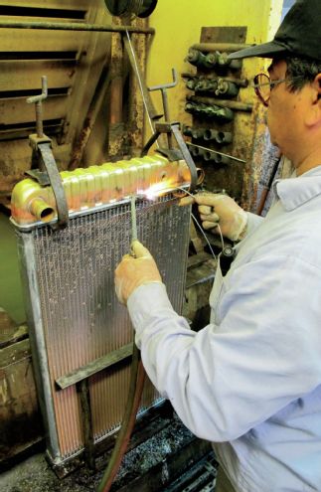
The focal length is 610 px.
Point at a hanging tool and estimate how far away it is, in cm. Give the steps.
Location: (46, 159)
Opposite edges: (42, 78), (60, 227)
Size in pixels = √((60 − 42)² + (227 − 78)²) = 150 px
Physical size ≈ 27.4 cm
Depth = focal length × physical size / size in pixels = 610 × 27.4 / 150 = 111.4 cm
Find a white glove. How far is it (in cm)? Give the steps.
Location: (220, 214)
Opposite edges: (186, 197), (244, 230)
Size in pixels = √((244 − 186)² + (230 − 197)²) = 67 px
Physical size ≈ 15.4 cm
Depth = focal length × physical size / size in pixels = 610 × 15.4 / 67 = 140.2 cm
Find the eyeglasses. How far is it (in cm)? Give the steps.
Location: (265, 86)
Opposite edges: (260, 100), (268, 77)
Size in pixels = √((268 − 260)² + (100 − 77)²) = 24 px
Physical size ≈ 4.8 cm
Depth = focal length × physical size / size in pixels = 610 × 4.8 / 24 = 122.0 cm
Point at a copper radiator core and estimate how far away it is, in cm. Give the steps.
Location: (89, 291)
Opposite edges: (57, 464), (119, 163)
Size in pixels = √((119 − 57)² + (464 − 163)²) = 307 px
Physical size ≈ 64.7 cm
Depth = focal length × physical size / size in pixels = 610 × 64.7 / 307 = 128.6 cm
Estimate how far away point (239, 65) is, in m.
1.814
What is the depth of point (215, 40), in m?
1.876
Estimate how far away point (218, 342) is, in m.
0.995
